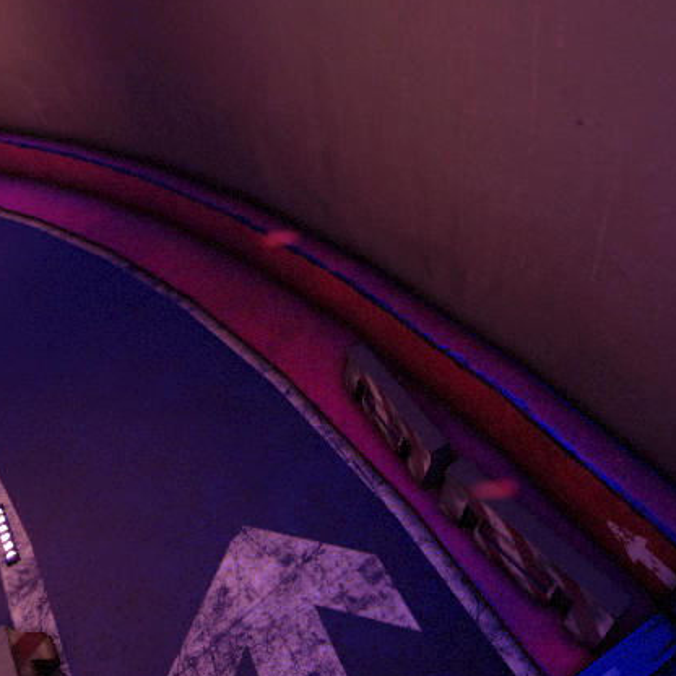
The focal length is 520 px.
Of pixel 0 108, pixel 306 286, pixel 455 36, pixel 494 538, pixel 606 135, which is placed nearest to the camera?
pixel 606 135

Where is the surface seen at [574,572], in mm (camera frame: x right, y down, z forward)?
(2638, 2617, 5570)

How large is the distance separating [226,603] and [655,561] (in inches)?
211

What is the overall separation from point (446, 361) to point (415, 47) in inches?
168

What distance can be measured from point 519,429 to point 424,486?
159cm

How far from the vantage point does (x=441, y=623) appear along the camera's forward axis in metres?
6.35

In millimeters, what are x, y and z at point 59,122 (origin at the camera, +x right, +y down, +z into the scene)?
(-8280, -6422, 16294)

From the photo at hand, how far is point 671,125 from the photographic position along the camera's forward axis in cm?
406

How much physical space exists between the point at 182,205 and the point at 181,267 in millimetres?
1681

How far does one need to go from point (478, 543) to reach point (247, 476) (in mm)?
3716

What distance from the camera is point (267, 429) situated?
904cm

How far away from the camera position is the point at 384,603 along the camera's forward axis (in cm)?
664

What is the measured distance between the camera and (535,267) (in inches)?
244

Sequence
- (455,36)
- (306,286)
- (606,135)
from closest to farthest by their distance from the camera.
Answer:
1. (606,135)
2. (455,36)
3. (306,286)

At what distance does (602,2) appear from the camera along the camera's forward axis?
13.6 ft

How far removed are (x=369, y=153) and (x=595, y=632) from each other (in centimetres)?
695

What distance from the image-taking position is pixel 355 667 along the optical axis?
6167 mm

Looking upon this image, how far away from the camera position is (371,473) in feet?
26.5

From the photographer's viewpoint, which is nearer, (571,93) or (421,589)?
(571,93)

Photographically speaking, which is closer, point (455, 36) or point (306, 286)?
point (455, 36)

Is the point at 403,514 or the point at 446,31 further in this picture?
the point at 403,514

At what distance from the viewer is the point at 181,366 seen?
1055 centimetres

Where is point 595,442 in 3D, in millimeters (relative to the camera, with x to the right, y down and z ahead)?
(3228, 1316, 6268)
